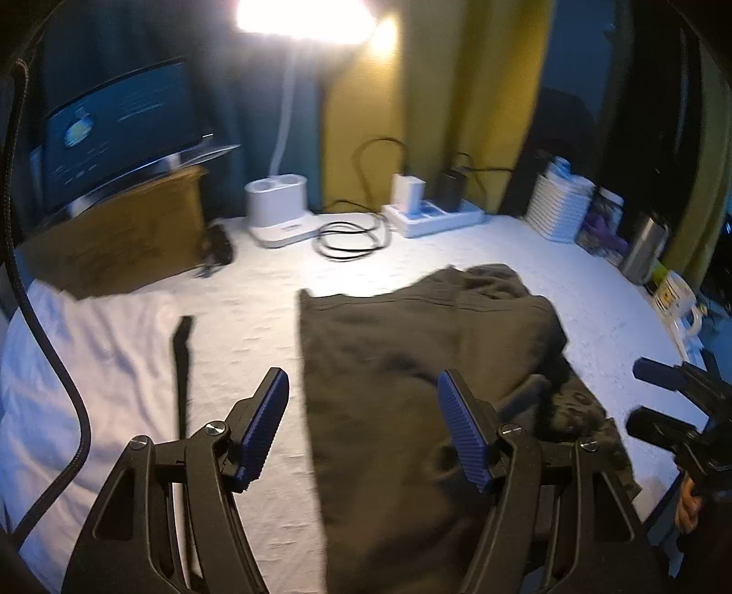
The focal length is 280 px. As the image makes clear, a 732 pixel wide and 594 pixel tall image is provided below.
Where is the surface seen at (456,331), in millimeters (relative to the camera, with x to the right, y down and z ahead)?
(89, 27, 261)

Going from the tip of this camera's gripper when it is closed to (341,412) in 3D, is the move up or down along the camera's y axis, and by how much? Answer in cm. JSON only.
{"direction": "down", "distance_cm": 5.2}

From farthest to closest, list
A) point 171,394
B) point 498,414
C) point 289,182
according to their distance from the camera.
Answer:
point 289,182 > point 171,394 > point 498,414

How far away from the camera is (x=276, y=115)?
1.017 feet

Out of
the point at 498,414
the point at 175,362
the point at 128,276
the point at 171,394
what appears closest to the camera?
the point at 498,414

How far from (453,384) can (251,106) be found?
15.79 inches

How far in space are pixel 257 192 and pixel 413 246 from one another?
24.0 cm

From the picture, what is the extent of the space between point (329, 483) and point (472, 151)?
0.52m

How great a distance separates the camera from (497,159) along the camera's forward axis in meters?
0.42

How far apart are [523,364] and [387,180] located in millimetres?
350

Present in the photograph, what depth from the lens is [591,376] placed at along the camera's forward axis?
9.69 inches

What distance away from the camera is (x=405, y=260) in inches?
14.93

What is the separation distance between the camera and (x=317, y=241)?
0.39 m

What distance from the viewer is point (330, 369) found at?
0.24 m

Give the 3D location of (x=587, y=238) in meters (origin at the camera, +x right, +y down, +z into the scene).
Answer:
(0.477, -0.138, 0.452)

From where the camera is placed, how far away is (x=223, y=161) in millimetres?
339

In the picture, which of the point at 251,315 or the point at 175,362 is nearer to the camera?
the point at 175,362

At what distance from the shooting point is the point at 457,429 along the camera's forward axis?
8.8cm

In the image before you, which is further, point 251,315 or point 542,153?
point 542,153

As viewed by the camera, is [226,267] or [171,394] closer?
[171,394]

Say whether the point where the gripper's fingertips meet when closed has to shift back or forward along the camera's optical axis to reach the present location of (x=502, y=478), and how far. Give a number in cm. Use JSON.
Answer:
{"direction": "back", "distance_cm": 7.3}

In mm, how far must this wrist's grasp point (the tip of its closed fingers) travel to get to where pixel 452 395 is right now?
47

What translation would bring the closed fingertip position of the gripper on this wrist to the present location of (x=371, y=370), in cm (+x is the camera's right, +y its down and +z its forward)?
(0.6, 2.3, 10.6)

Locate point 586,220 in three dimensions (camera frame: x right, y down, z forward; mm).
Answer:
(493, -184, 459)

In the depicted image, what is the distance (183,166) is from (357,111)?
9.59 inches

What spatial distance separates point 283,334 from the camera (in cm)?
26.6

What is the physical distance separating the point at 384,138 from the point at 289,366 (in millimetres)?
339
